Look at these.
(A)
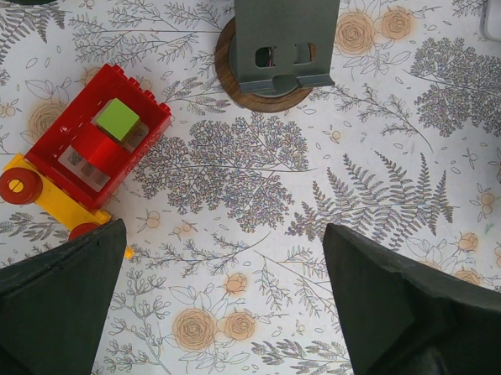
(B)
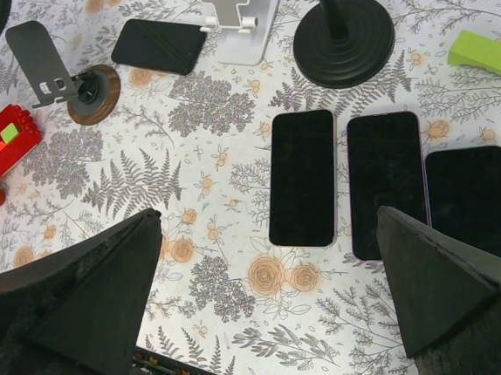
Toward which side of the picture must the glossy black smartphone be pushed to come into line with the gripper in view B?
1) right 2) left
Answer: 2
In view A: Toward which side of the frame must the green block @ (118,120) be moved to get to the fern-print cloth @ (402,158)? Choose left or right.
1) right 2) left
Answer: 1
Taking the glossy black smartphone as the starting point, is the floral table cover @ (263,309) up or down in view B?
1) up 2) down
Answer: 2
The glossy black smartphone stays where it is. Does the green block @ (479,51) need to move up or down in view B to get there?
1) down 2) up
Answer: 1
